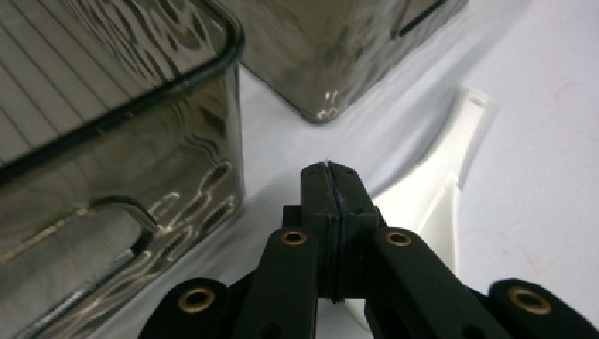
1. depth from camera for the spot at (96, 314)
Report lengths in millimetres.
89 mm
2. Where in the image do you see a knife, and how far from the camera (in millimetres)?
I don't see a knife.
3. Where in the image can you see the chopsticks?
No chopsticks in view, so I can't say.
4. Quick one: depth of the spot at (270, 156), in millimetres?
134 mm
